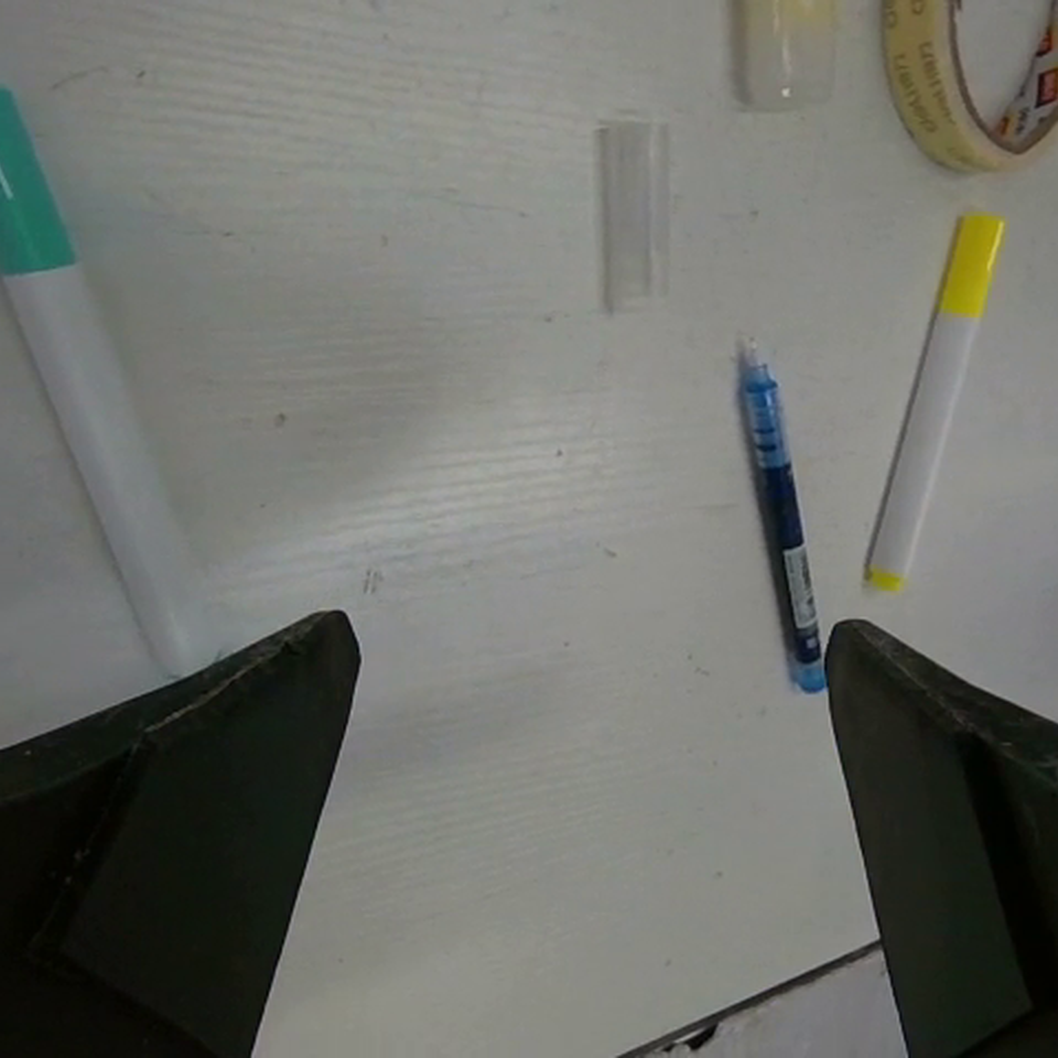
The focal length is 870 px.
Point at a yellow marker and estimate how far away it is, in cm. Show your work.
Location: (979, 232)
Endpoints: (884, 590), (986, 214)
Size in pixels = √((986 - 884)² + (590 - 214)²) = 390 px
Physical size ≈ 12.3 cm
Depth = focal length × physical size / size in pixels = 870 × 12.3 / 390 = 27.4 cm
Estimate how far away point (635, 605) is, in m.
0.254
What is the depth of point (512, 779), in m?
0.253
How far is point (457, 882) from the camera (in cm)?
25.6
